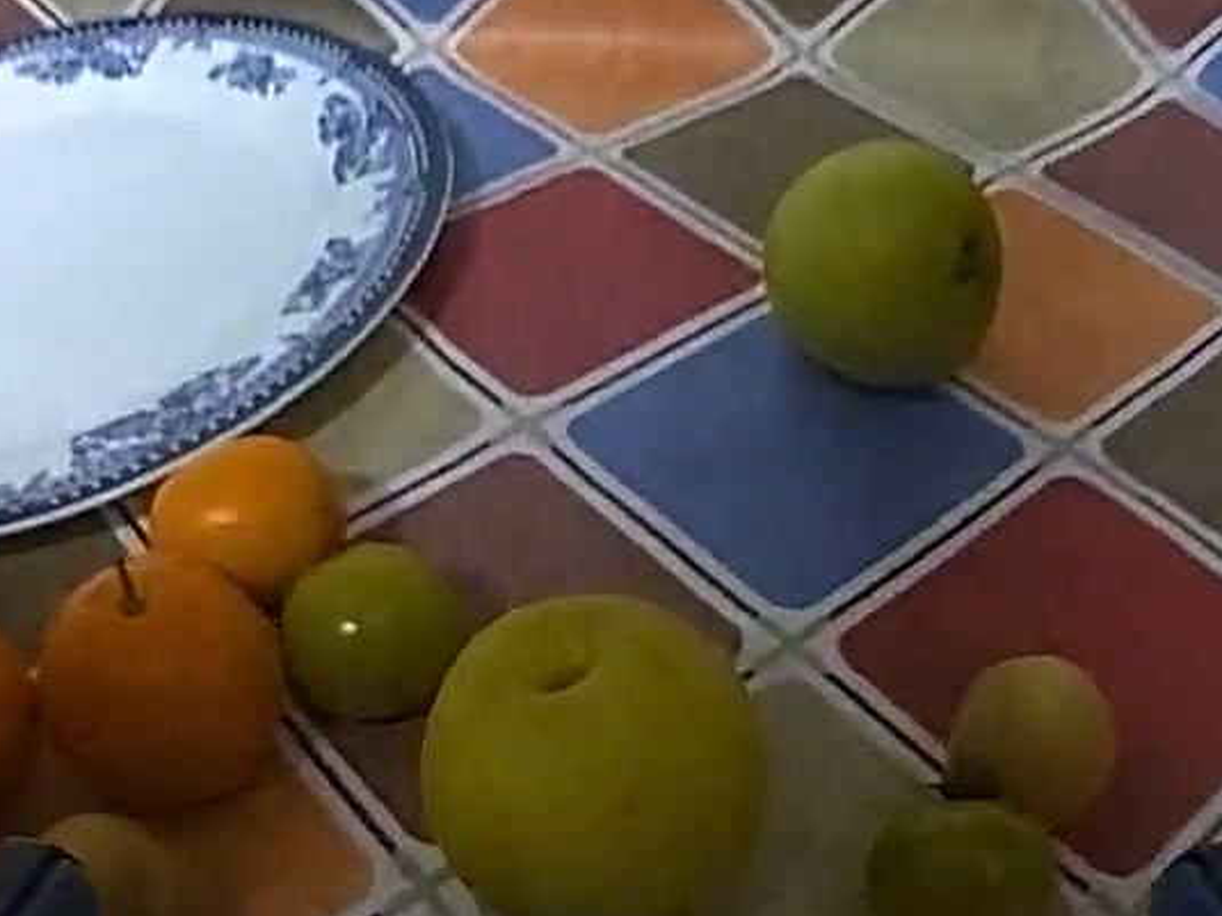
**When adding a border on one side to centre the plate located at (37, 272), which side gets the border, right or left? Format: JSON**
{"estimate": "left"}

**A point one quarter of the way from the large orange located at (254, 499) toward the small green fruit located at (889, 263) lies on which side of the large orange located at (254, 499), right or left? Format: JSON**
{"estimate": "right"}

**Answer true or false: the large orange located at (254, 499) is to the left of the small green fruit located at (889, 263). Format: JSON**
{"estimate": "true"}

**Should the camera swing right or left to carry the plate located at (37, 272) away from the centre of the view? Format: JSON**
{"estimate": "right"}

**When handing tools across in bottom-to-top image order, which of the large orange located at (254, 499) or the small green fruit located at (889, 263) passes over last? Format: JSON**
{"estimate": "the small green fruit"}

